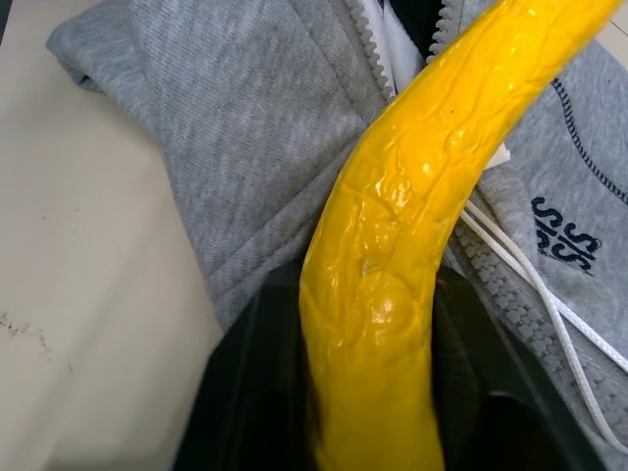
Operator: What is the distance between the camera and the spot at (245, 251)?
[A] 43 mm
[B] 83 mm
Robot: B
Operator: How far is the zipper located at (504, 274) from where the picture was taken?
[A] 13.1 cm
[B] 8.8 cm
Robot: B
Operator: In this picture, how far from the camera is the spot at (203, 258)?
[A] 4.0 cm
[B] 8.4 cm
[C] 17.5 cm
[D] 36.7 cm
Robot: B
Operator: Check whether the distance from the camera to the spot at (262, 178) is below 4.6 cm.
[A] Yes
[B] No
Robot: B
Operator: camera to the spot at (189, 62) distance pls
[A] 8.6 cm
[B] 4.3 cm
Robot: A
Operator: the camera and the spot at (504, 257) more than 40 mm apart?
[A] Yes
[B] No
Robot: A
